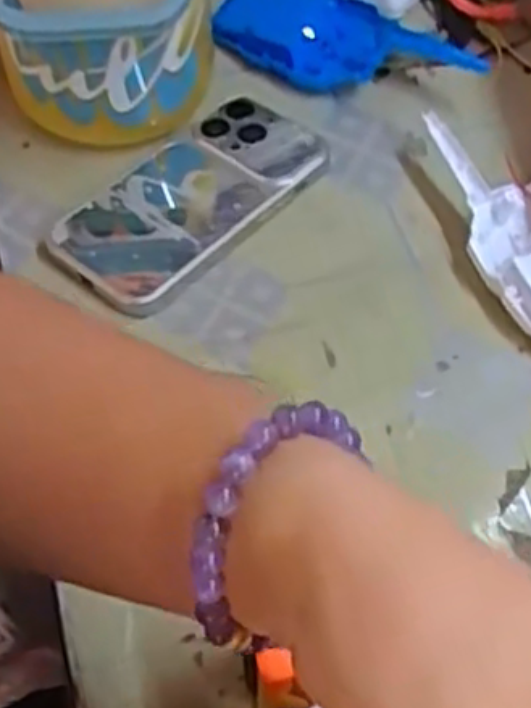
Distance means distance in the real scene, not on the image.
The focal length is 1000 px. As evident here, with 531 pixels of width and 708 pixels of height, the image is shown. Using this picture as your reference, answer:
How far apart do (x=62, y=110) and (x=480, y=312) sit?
241 millimetres

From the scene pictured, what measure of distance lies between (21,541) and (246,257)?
0.24 metres

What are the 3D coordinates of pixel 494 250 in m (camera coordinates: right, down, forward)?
(0.113, -0.050, 0.494)

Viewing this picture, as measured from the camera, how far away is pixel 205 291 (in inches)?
19.93

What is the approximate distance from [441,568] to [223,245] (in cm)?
32.5

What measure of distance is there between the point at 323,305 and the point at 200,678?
0.661ft

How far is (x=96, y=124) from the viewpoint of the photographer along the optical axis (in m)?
0.54

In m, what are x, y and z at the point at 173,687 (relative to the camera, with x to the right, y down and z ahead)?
(-0.035, 0.129, 0.376)

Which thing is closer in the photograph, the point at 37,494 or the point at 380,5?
the point at 37,494

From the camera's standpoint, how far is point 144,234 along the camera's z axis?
604mm

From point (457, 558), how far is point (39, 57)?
0.40 meters

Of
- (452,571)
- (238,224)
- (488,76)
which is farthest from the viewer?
(488,76)

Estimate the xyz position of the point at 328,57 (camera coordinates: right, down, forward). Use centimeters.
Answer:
(3.7, -16.9, 58.8)

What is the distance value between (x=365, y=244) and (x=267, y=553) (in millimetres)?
311

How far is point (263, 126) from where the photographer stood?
22.21 inches

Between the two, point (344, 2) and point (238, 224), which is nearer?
point (238, 224)

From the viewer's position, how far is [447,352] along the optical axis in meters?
0.47

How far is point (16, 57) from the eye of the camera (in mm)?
526

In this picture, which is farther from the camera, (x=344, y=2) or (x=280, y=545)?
(x=344, y=2)

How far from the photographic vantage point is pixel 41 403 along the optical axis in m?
0.28

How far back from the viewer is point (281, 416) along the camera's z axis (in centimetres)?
23.1

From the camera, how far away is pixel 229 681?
375 mm

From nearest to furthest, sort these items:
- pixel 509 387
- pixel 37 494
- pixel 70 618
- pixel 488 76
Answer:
pixel 37 494 → pixel 70 618 → pixel 509 387 → pixel 488 76
